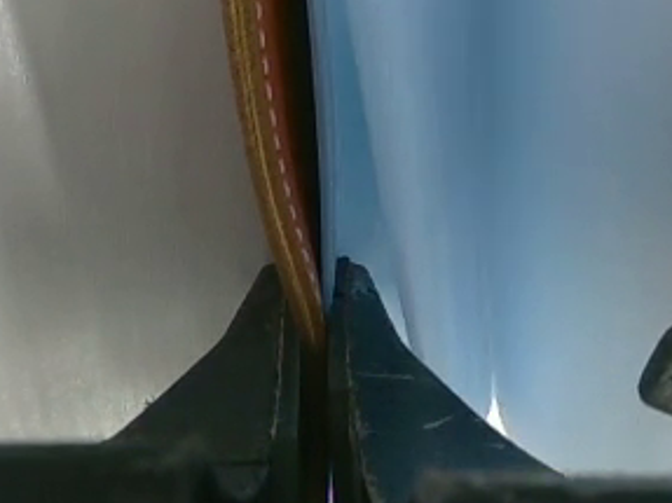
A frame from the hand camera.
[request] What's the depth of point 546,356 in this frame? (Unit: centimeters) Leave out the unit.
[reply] 15.8
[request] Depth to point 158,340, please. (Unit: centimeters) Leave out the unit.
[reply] 14.3
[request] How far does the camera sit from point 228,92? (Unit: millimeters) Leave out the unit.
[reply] 131
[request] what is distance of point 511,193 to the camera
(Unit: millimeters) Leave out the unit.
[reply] 147
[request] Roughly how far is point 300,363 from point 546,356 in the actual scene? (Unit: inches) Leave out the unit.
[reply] 2.7
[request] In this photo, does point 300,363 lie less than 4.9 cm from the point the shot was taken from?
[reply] nope
